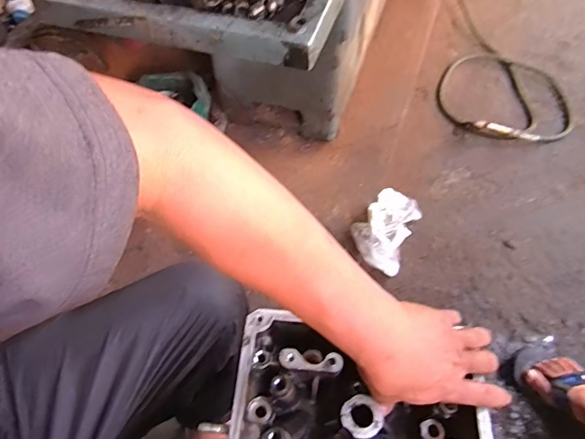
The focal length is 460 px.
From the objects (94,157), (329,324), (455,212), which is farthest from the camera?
(455,212)

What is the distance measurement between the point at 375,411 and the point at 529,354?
2.342 feet

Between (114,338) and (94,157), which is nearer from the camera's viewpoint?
(94,157)

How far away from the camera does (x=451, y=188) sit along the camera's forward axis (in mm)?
1228

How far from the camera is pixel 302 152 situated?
1.229 m

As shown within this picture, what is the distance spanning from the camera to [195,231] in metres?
0.255

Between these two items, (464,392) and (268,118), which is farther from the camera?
(268,118)

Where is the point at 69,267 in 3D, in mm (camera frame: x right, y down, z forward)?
(-102, 22, 209)

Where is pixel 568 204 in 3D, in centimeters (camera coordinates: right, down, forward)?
(71.9, -3.8, 119.2)

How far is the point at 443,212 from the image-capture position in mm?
1179

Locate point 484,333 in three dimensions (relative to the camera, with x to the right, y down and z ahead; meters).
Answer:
(0.176, 0.105, 0.419)

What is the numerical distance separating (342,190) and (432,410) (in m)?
0.775

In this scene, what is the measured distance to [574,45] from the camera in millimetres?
1570

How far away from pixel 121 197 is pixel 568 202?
1266mm

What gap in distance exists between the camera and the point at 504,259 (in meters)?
1.109

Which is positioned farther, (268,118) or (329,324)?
(268,118)

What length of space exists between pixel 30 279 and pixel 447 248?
1050mm

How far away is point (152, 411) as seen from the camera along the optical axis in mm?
525

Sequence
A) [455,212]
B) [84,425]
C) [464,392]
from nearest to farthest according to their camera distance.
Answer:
[464,392] < [84,425] < [455,212]

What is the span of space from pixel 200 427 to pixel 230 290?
17.7 cm

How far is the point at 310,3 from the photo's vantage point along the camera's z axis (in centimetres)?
59.1

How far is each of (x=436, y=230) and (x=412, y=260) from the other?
0.111 meters

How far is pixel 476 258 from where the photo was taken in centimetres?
110.6
